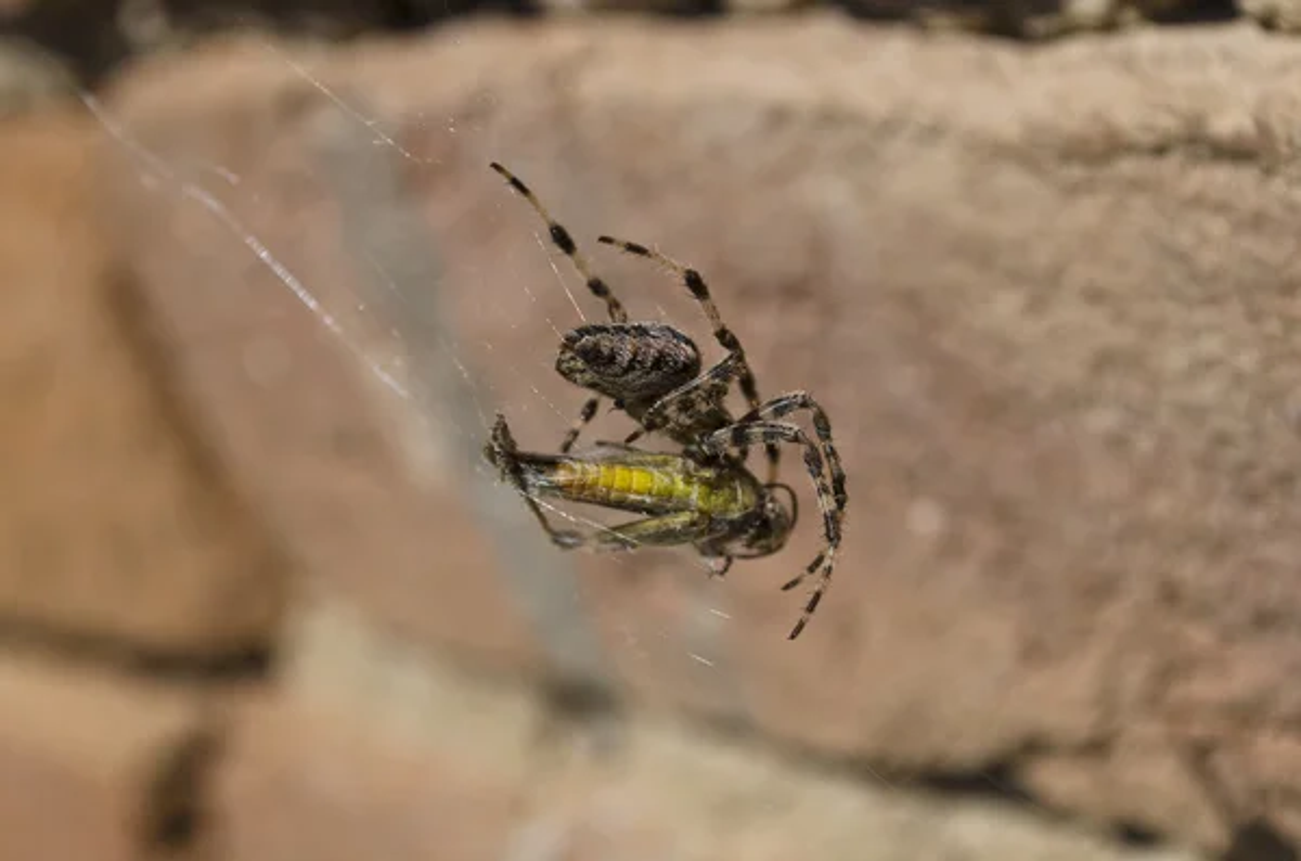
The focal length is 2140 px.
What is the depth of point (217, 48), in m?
0.15
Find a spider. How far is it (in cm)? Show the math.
Location: (688, 419)
Opposite edges: (493, 163), (827, 584)
Size in the image = sqrt((827 - 493)^2 + (584 - 163)^2) = 537 px
True size: about 3.0 cm
Distance = focal length * true size / size in the image = 2140 * 3.0 / 537 = 12.0 cm
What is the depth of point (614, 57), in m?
0.13
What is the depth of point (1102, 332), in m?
0.12
